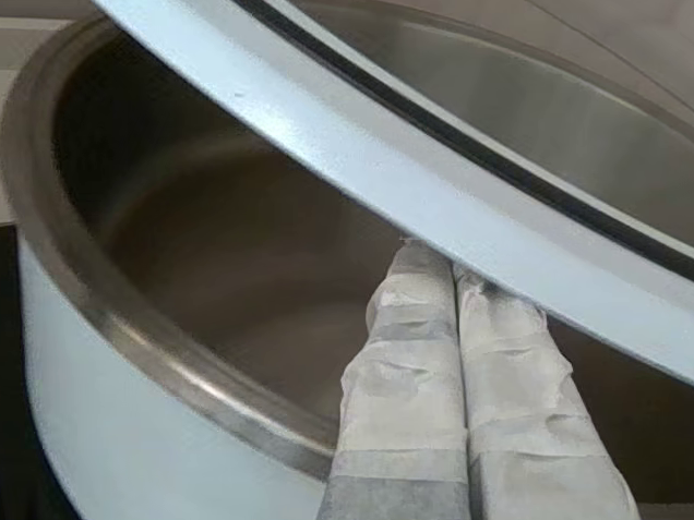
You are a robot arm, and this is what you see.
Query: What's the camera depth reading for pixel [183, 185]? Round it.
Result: 33 cm.
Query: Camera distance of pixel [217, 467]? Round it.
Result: 16 cm.
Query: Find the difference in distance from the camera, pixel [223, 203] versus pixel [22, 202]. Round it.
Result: 17 cm.
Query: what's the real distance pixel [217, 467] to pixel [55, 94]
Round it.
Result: 13 cm.
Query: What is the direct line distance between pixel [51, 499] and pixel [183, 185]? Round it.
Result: 15 cm.
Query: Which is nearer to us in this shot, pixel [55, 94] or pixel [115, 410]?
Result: Pixel [115, 410].
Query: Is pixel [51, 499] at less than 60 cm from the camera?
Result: Yes.
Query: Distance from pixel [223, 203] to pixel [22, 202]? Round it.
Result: 17 cm.
